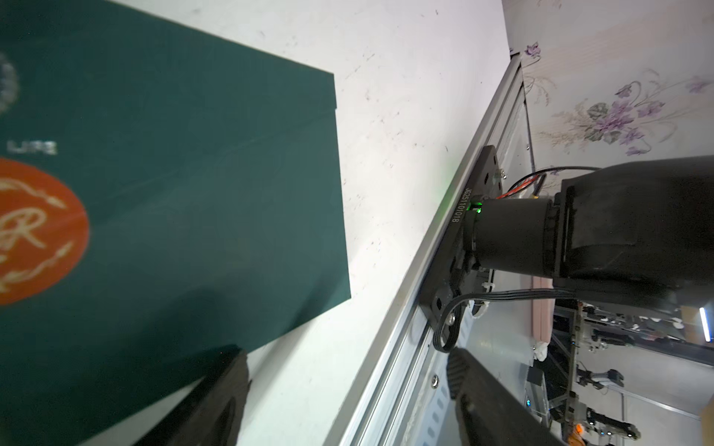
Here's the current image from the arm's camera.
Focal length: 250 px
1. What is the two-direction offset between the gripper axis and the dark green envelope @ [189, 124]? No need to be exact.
left 5 centimeters; up 8 centimeters
